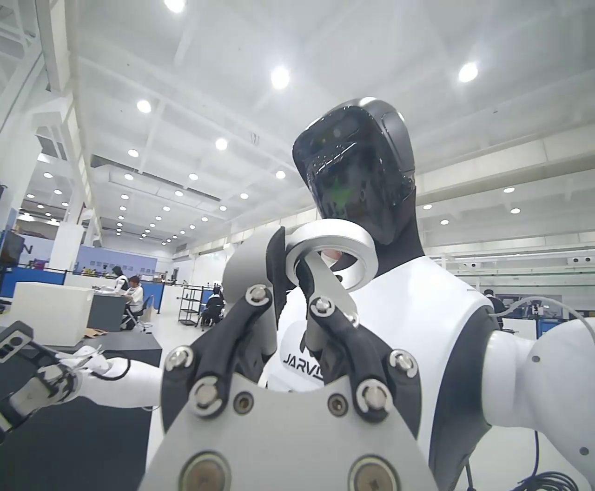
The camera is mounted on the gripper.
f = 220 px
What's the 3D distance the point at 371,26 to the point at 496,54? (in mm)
1741 millimetres
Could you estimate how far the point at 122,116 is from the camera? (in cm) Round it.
416 centimetres
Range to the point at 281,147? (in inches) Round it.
183 inches
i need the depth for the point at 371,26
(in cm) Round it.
265 centimetres
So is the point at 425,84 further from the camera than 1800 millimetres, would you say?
Yes
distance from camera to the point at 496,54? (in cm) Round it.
260 centimetres
